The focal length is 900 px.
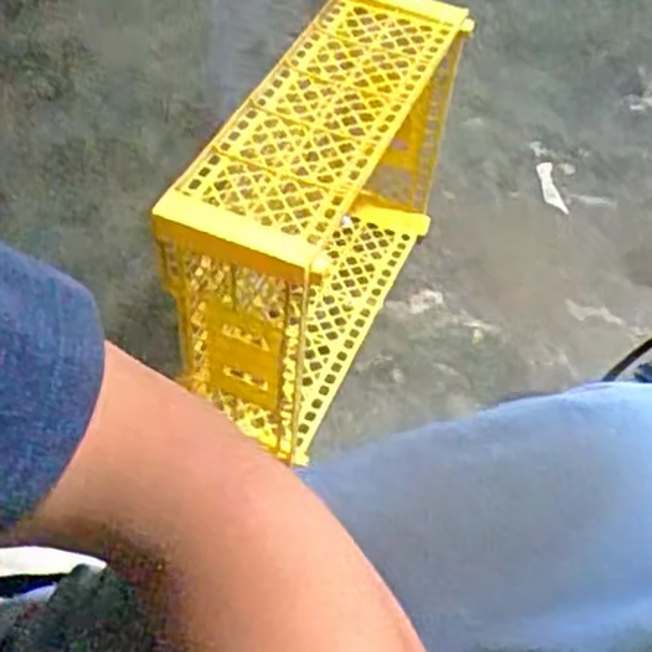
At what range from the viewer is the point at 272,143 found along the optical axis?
780mm

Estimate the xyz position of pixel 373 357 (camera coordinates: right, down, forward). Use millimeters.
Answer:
(55, 36, 1024)

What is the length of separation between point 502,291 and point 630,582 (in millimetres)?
1081

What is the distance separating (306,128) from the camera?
0.796 meters

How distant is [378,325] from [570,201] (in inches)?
15.43

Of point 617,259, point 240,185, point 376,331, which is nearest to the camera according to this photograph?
point 240,185

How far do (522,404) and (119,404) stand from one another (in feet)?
0.595

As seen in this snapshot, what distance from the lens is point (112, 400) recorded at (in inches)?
12.95

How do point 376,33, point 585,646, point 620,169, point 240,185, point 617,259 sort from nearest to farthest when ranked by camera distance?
point 585,646
point 240,185
point 376,33
point 617,259
point 620,169

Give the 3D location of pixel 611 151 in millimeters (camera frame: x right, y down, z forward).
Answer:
(456, -278, 1426)

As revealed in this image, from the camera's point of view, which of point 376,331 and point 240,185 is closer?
point 240,185

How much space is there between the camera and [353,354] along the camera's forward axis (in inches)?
40.08

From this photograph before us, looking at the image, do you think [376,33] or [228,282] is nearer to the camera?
[228,282]

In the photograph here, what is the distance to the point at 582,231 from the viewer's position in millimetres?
1276

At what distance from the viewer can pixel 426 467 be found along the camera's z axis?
40.3 cm

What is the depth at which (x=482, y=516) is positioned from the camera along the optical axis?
0.382 meters

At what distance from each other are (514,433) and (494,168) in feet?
3.190

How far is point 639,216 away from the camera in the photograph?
1323mm

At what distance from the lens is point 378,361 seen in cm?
102.2

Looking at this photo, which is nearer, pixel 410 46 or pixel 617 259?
pixel 410 46

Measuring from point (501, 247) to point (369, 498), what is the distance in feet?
3.382

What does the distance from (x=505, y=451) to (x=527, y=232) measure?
3.239ft

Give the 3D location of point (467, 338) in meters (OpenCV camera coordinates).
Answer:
(0.165, 0.015, 1.042)
